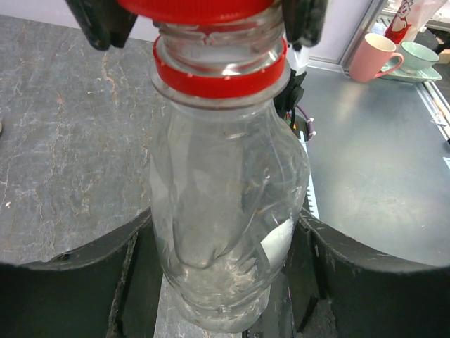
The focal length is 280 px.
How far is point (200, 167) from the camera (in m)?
0.08
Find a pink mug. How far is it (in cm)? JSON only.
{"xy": [375, 51], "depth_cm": 68.0}
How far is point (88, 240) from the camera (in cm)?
38.8
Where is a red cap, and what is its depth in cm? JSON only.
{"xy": [188, 12], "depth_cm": 4.8}
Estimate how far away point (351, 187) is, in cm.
52.7
